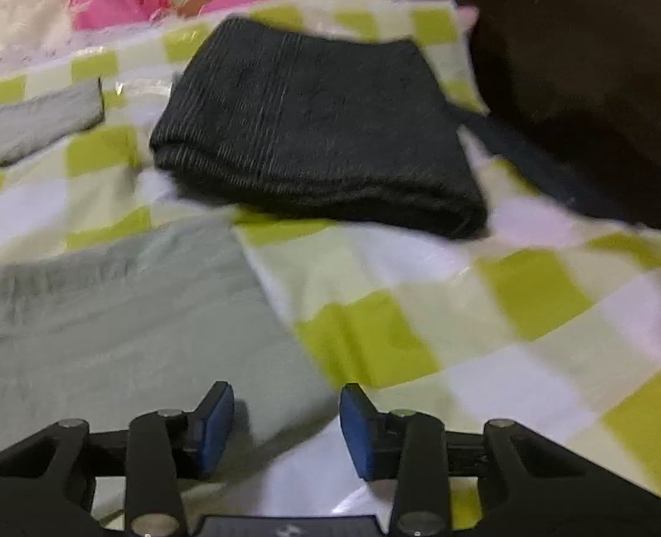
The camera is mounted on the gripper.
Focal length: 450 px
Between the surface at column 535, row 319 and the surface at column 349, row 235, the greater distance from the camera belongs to the surface at column 349, row 235.
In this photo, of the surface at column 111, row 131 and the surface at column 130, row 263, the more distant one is the surface at column 111, row 131.
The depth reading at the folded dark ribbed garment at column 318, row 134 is 28.6 cm.
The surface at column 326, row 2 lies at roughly 52.7 cm from the camera.
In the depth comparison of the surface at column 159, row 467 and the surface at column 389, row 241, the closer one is the surface at column 159, row 467.
